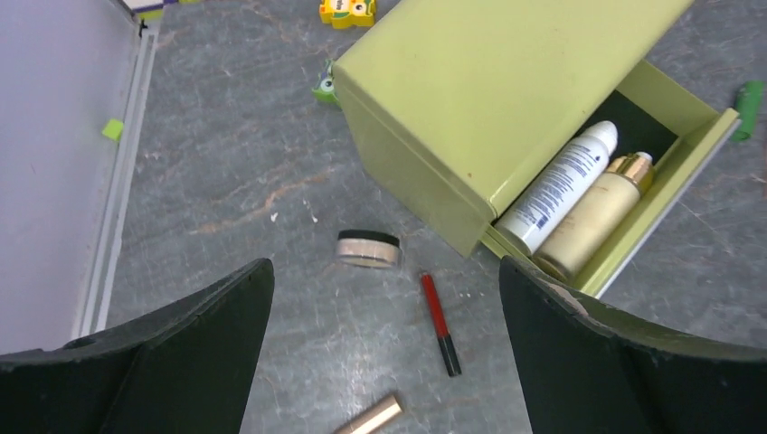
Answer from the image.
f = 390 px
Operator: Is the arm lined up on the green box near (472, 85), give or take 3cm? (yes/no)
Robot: no
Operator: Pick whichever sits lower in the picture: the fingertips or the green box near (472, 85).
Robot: the fingertips
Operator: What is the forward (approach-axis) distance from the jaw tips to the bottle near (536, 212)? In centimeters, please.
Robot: around 14.8cm
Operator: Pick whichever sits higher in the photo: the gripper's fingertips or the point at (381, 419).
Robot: the gripper's fingertips
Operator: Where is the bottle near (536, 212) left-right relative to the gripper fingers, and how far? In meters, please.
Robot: 0.137m right
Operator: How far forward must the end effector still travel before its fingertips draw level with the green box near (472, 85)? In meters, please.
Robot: around 0.146m
